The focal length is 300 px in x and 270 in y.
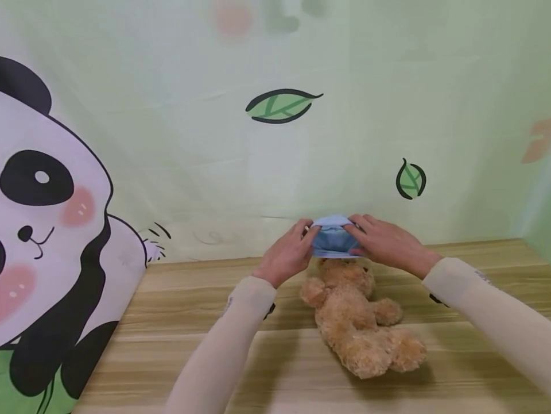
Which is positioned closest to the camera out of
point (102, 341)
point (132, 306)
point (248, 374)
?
point (248, 374)

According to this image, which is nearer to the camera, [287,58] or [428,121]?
[287,58]

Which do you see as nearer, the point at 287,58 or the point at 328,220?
the point at 287,58

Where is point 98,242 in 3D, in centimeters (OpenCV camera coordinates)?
(-39.5, 8.8, 65.4)

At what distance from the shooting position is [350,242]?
0.668m

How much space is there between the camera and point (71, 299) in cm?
55.1

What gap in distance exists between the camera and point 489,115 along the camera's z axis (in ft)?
1.829

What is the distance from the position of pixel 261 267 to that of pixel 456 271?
1.013ft

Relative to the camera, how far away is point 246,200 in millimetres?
681

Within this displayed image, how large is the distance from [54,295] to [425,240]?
816 millimetres

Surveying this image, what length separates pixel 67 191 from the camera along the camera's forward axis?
0.556 metres

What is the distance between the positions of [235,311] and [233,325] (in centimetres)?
2.6

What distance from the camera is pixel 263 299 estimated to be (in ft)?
1.541

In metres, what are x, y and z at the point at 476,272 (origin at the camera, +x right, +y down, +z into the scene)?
(0.290, 0.105, 0.438)

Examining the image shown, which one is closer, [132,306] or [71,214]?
[71,214]

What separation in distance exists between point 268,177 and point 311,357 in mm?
408

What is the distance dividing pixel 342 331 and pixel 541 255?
0.542 m

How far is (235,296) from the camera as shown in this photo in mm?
485

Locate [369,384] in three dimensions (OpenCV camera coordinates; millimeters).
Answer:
(163, 342, 520)

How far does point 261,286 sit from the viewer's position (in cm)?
48.8

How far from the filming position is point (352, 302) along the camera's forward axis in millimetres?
579

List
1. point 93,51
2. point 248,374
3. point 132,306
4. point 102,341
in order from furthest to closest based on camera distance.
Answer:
point 132,306 > point 102,341 > point 248,374 > point 93,51

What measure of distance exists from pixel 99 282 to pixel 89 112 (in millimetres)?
386
